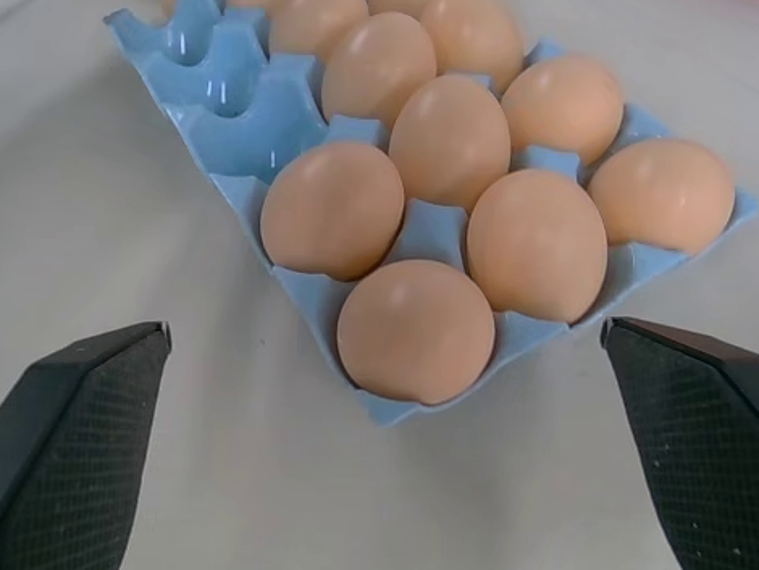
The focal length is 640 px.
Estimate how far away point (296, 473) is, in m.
0.13
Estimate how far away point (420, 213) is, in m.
0.13
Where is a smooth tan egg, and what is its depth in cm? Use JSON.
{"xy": [415, 323], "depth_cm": 10.9}
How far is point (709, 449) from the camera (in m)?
0.07
